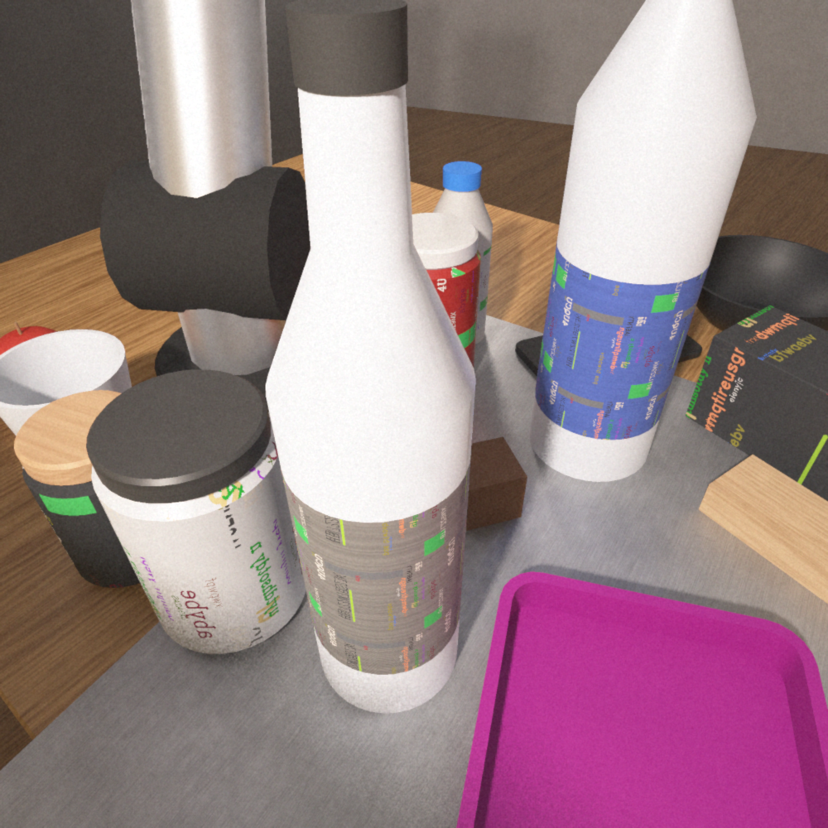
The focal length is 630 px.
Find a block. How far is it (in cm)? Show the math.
Position in the image: (494, 484)
Endpoints: (495, 523), (500, 437)
Size in pixels = √((500 - 495)² + (523 - 437)²) = 86 px
Real size ≈ 5.6 cm
Depth = focal length · real size / size in pixels = 630 · 5.6 / 86 = 41.0 cm
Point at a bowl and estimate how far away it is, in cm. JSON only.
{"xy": [764, 281], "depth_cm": 62.5}
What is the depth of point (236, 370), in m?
0.482
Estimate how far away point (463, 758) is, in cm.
30.5
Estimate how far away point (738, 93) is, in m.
0.295
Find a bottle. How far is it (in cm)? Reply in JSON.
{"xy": [370, 377], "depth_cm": 19.4}
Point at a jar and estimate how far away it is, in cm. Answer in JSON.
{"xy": [200, 507], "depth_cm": 27.2}
